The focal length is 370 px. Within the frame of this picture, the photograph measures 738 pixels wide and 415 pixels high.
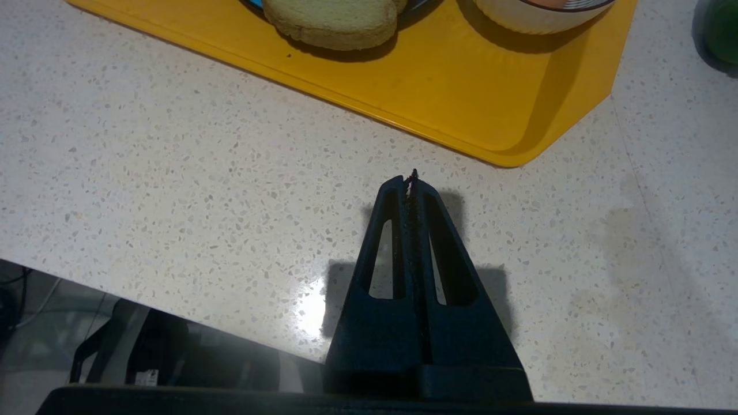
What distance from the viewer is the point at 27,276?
102.9 centimetres

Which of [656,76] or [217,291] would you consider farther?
[656,76]

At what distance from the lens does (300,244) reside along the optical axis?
0.251 m

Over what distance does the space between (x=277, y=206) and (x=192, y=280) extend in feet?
0.243

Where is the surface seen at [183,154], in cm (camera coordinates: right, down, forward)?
(-13.2, -3.9, 26.1)

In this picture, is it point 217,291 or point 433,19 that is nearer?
point 217,291

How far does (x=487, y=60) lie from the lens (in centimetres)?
26.7

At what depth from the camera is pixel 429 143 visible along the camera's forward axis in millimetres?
264

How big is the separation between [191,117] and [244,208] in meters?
0.079

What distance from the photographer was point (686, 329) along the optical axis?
0.244 metres

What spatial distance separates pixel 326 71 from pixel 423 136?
3.31 inches

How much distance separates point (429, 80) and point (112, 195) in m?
0.236

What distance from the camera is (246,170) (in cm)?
26.0

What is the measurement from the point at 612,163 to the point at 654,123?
1.85 inches

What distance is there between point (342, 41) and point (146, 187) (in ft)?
0.547

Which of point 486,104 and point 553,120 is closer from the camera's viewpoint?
point 553,120

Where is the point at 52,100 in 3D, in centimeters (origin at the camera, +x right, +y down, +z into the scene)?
(-22.8, -7.9, 26.5)

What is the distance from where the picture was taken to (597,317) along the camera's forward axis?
243mm

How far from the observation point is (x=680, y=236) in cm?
25.5

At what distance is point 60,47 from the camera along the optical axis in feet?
0.893

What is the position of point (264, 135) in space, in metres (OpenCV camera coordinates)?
(-0.076, -0.053, 0.265)
